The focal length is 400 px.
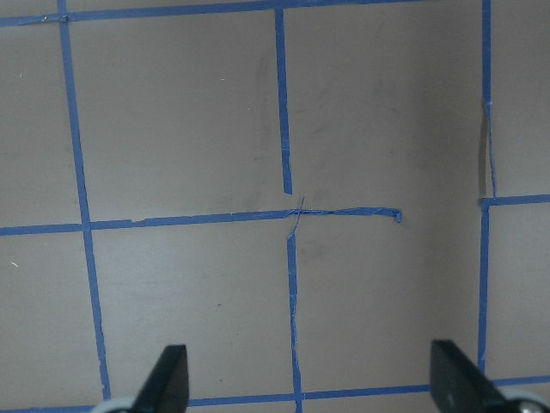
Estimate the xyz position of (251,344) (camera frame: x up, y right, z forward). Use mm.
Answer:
(-173, -31, 505)

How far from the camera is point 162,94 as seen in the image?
0.456 metres

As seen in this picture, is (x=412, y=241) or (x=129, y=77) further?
(x=412, y=241)

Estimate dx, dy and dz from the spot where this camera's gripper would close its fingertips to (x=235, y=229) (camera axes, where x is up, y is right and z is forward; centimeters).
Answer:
(3.2, -6.1, 32.1)

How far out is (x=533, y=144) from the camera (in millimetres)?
472

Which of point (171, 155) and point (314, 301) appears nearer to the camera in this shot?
point (171, 155)

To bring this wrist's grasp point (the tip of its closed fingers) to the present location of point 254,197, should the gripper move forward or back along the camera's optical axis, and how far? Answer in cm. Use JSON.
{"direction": "forward", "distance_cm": 31.6}

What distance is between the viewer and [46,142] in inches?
18.18

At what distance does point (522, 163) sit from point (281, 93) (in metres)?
0.298

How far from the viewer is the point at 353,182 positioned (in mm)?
475

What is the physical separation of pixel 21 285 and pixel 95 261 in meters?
0.098

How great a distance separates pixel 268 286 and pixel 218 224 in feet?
0.323

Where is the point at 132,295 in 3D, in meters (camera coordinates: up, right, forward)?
(-0.108, -0.177, 0.492)

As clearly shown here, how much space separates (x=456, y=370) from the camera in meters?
0.123

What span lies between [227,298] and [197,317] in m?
0.045

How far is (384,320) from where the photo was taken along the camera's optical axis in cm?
50.2

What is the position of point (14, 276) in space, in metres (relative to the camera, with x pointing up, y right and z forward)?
(-0.084, -0.320, 0.486)

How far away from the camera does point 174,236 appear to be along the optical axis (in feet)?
1.580

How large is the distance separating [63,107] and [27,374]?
0.339m

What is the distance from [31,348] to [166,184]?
0.273 metres

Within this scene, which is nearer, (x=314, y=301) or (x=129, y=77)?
(x=129, y=77)

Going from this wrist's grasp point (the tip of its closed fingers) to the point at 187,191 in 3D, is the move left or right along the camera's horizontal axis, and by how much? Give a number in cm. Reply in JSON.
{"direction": "left", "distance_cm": 11.7}

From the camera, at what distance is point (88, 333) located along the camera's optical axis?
499mm

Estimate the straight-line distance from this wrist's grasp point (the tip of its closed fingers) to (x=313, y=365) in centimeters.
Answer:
38.0

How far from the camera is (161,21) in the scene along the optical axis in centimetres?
44.4
